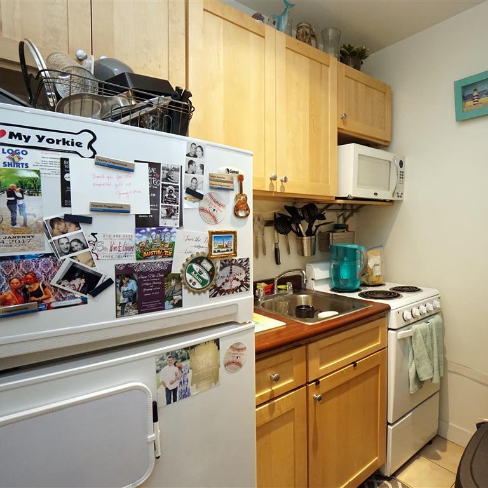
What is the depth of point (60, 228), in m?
0.574
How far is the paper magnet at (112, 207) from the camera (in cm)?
65.2
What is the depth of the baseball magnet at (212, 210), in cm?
79.9
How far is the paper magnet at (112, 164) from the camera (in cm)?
62.7
